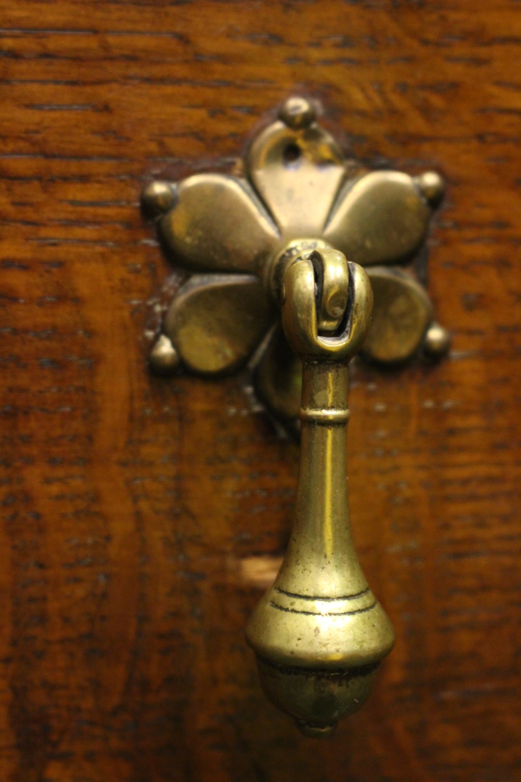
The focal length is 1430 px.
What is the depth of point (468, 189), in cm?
16.4
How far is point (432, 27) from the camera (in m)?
0.161
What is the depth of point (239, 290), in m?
0.158
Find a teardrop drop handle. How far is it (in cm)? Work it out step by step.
Location: (320, 554)
Endpoints: (316, 734), (328, 249)
Apparent size = √((328 - 316)² + (734 - 249)²) = 485 px
Physical size ≈ 4.8 cm
Distance from the camera = focal length × physical size / apparent size = 1430 × 4.8 / 485 = 14.2 cm
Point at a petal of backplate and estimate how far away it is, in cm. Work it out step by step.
Location: (218, 225)
Endpoints: (173, 206), (272, 247)
Apparent size = √((272 - 173)² + (247 - 206)²) = 107 px
Physical size ≈ 1.2 cm
Distance from the camera = focal length × physical size / apparent size = 1430 × 1.2 / 107 = 16.0 cm
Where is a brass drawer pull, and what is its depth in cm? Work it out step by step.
Location: (301, 365)
Endpoints: (287, 102), (325, 731)
Apparent size = √((325 - 287)² + (731 - 102)²) = 630 px
Physical size ≈ 6.9 cm
Distance from the camera = focal length × physical size / apparent size = 1430 × 6.9 / 630 = 15.7 cm
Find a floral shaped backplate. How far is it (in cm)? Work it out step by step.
Location: (280, 231)
Endpoints: (165, 311), (442, 196)
Apparent size = √((442 - 165)² + (311 - 196)²) = 300 px
Physical size ≈ 3.3 cm
Distance from the camera = focal length × physical size / apparent size = 1430 × 3.3 / 300 = 15.7 cm
